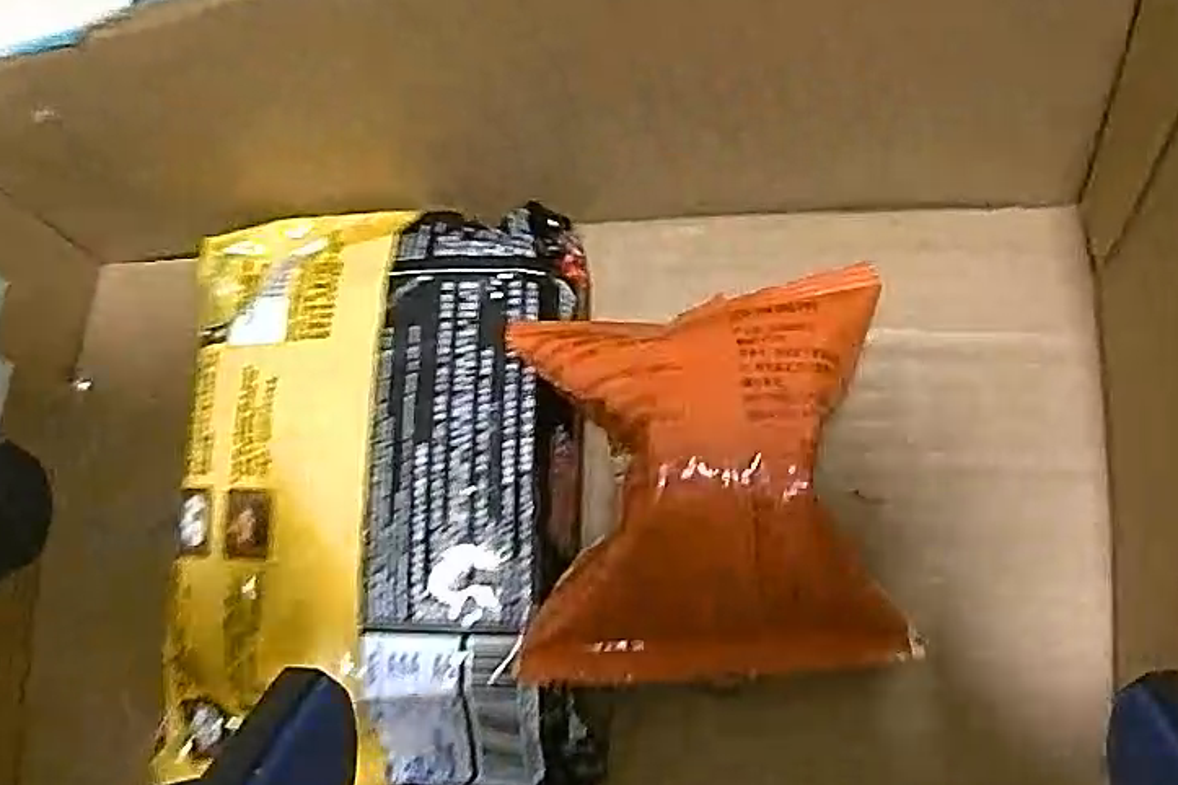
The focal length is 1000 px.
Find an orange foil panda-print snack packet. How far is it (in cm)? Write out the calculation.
Position in the image: (720, 572)
Edges: (681, 315), (720, 678)
Apparent size = √((720 - 681)² + (678 - 315)²) = 365 px
Physical size ≈ 8.3 cm
Depth = focal length × physical size / apparent size = 1000 × 8.3 / 365 = 22.7 cm
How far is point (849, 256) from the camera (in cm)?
26.1
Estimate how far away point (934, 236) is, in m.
0.26
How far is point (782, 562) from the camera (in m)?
0.21
